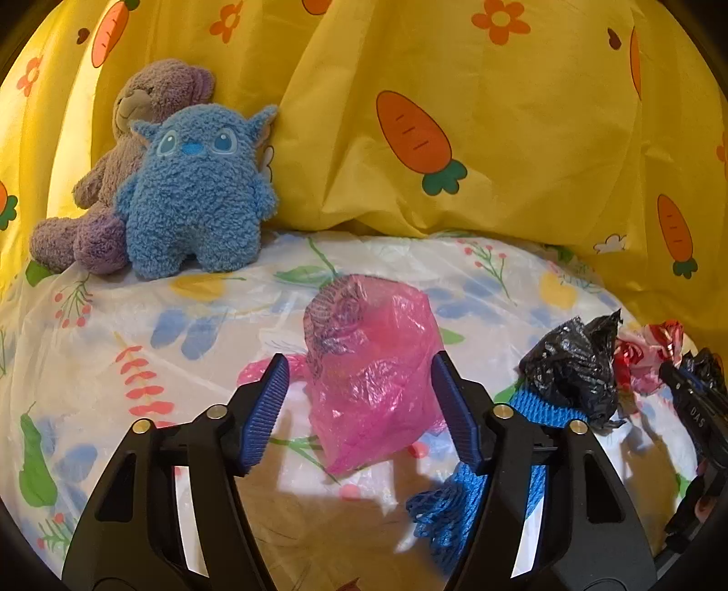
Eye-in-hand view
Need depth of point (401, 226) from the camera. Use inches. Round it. About 14 inches.
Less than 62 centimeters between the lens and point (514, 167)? Yes.
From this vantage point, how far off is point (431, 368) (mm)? About 115 millimeters.
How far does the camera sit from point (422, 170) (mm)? About 356 millimeters.
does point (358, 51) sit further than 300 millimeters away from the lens No.
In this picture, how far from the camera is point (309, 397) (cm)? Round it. About 18 centimeters.
